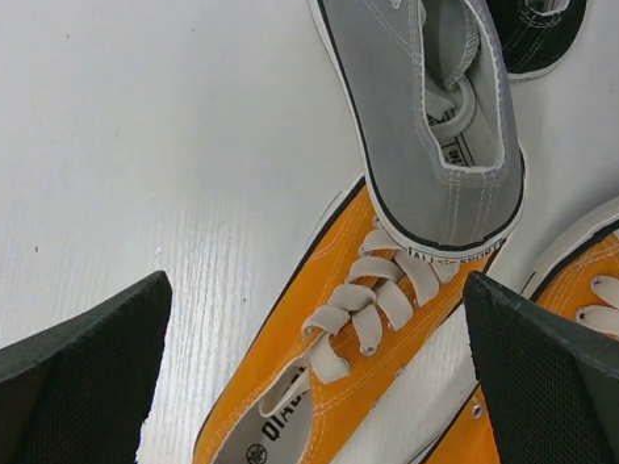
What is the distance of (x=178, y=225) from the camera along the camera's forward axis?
31.4 cm

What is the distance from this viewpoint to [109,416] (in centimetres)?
10.8

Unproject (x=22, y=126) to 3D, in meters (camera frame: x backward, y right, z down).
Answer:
(-0.330, -0.184, -0.068)

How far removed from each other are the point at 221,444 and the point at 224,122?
0.592 ft

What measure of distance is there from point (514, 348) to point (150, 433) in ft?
0.86

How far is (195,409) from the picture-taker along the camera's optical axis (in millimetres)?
307

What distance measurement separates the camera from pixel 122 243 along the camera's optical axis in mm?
318

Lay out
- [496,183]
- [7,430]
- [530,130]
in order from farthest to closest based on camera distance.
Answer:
[530,130]
[496,183]
[7,430]

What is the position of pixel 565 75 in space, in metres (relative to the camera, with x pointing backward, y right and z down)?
(-0.289, 0.148, -0.090)

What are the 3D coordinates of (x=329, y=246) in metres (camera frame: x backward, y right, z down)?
(-0.266, 0.010, 0.007)

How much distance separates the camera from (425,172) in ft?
0.61

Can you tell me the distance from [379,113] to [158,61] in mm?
168

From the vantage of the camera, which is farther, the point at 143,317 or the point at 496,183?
the point at 496,183

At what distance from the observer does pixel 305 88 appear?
30.8 centimetres

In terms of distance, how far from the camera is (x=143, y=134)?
1.049 feet

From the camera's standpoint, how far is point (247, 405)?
0.806 ft

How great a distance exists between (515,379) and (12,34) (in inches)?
14.43

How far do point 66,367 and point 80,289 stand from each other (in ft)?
0.82

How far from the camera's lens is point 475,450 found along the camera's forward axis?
23.5 cm

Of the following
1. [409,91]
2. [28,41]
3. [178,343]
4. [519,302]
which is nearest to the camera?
[519,302]

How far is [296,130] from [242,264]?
86 millimetres

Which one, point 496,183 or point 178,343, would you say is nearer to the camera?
point 496,183
